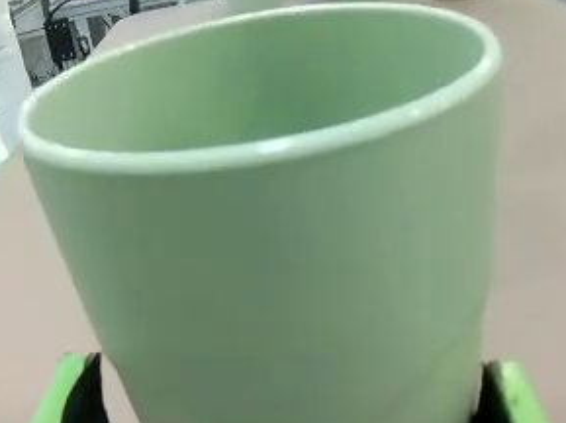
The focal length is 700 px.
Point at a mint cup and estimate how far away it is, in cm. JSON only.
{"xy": [267, 183], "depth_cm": 7.7}
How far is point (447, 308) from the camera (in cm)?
9.4
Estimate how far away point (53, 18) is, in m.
2.471
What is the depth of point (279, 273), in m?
0.082
